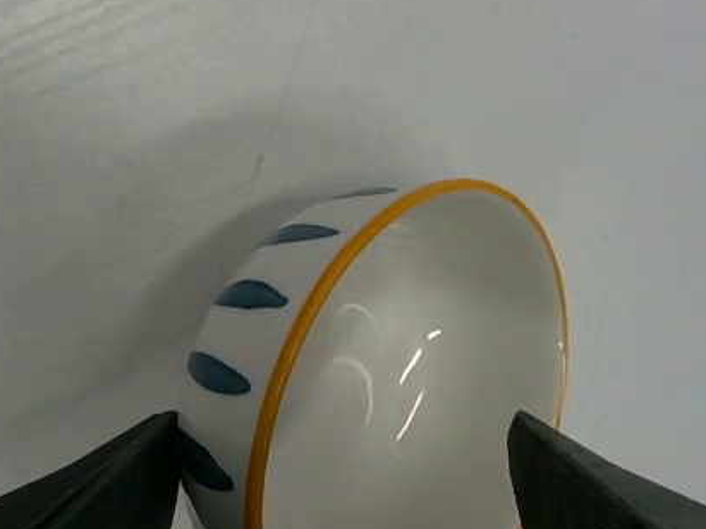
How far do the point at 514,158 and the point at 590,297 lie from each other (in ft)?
0.21

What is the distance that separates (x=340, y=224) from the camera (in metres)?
0.13

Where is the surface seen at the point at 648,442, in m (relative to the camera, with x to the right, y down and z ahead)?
(0.127, 0.076, 0.283)

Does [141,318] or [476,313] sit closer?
[141,318]

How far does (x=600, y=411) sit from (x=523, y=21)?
0.488ft

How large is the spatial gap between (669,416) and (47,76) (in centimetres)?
26.7

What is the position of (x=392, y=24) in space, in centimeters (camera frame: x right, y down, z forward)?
(1.1, -6.4, 18.9)

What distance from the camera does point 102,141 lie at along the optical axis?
15.8 cm

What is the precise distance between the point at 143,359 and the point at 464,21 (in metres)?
0.13

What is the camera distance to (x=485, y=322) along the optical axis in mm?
194

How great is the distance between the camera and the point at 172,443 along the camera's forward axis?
0.14 m

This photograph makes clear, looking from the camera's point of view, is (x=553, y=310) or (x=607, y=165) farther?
(x=607, y=165)

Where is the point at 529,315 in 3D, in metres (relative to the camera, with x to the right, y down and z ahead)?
(0.050, 0.015, 0.191)

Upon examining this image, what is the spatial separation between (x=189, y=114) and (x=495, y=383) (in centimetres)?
11.3

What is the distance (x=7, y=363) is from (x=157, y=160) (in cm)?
6.0

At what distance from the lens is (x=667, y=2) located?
237mm

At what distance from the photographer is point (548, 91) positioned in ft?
0.72

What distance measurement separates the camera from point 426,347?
198 millimetres

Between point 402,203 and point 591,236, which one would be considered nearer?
point 402,203

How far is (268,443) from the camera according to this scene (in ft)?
0.37

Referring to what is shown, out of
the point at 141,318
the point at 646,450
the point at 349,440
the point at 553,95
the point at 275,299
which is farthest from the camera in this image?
the point at 646,450

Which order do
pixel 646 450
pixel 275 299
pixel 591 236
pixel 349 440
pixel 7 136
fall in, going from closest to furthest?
pixel 275 299 → pixel 7 136 → pixel 349 440 → pixel 591 236 → pixel 646 450

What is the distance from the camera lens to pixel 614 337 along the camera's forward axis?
259mm
